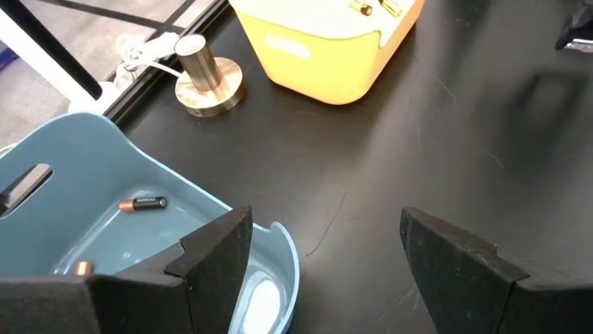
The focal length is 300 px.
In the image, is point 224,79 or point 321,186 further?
point 224,79

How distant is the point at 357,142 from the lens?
38.5cm

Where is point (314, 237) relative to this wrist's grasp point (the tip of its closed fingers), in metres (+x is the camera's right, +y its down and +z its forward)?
(0.007, 0.055, 0.218)

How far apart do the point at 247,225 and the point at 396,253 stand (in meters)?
0.25

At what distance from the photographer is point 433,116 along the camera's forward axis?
1.287 feet

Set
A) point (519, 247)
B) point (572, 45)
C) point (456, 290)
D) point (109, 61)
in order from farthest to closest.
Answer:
1. point (109, 61)
2. point (572, 45)
3. point (519, 247)
4. point (456, 290)

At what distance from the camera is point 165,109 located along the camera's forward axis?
1.516 feet

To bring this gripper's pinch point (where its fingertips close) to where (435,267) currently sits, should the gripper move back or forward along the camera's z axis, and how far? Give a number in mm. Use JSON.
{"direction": "back", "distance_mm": 26}

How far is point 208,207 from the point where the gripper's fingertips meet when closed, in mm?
215

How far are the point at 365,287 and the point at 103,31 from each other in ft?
9.41

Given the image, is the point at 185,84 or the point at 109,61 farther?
the point at 109,61

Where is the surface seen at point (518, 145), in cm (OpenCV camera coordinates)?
(26.3, -3.0, 35.6)

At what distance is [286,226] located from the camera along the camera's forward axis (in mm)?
338

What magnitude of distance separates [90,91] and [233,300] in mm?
2168

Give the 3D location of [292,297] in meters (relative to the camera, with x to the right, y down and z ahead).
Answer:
(-0.004, 0.076, 0.179)

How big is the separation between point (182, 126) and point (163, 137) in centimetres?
3.2

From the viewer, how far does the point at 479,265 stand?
2.60 inches

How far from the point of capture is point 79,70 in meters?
1.73

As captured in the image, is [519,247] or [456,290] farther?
[519,247]

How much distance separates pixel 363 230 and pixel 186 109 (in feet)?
1.02

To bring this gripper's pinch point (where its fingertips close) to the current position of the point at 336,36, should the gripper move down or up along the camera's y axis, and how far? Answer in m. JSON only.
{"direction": "up", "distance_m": 0.162}

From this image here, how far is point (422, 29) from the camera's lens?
1.583 ft

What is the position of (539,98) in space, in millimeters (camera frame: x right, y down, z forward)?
(315, -93, 389)

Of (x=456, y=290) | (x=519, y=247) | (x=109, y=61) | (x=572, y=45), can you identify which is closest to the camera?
(x=456, y=290)

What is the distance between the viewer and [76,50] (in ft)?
7.41

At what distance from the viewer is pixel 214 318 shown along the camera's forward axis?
7.4 cm

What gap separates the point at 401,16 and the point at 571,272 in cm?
33.1
